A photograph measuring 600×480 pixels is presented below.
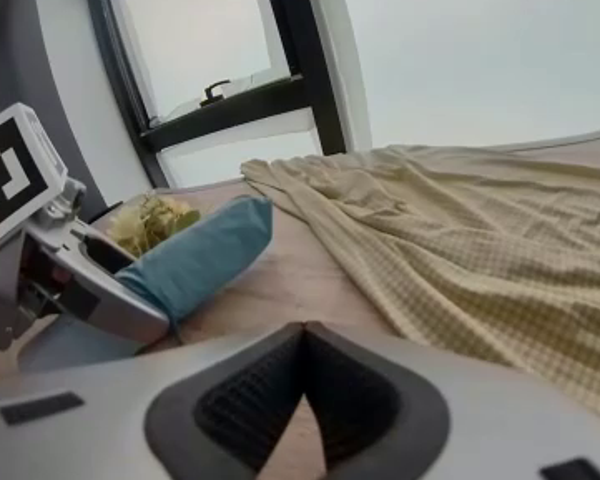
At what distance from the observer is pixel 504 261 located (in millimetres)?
158

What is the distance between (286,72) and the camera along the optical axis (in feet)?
2.25

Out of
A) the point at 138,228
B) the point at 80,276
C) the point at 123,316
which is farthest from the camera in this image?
the point at 138,228

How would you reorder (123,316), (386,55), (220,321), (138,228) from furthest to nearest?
(386,55)
(138,228)
(220,321)
(123,316)

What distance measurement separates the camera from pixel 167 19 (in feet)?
2.25

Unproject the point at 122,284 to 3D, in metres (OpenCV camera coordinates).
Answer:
(-0.125, 0.035, 0.158)

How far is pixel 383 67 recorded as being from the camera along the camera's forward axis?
23.86 inches

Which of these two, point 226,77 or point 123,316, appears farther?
point 226,77

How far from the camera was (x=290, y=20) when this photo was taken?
0.52m

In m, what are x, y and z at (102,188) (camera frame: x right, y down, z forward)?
(-0.832, -0.188, 0.877)

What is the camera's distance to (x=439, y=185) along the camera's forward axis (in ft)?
0.90

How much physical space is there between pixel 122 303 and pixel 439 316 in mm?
202

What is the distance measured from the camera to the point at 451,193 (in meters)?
0.25

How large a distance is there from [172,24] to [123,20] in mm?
320

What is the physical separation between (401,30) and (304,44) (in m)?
0.28

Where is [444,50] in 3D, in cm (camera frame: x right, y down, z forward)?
(41.1, -51.2, 51.7)

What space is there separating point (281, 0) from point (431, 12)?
420mm

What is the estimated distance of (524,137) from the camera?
568 millimetres

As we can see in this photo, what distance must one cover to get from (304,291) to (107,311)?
15.0 cm

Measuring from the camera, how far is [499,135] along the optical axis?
23.57 inches

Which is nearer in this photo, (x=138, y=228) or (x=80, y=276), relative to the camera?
(x=80, y=276)

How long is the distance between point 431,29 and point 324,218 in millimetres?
673

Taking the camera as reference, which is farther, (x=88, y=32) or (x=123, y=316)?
(x=88, y=32)
